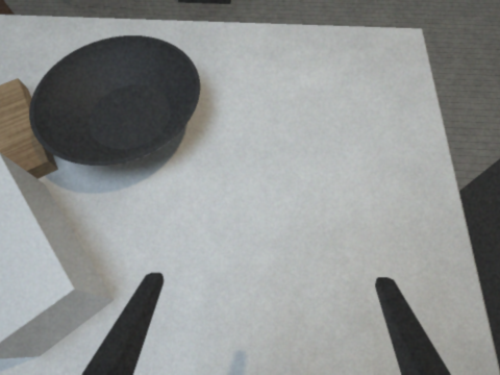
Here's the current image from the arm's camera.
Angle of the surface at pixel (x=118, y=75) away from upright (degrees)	51
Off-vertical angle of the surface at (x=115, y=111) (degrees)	90
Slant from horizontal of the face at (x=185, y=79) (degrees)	46
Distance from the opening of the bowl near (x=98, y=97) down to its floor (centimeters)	2.5
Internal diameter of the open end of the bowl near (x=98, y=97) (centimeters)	11.5
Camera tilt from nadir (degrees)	26
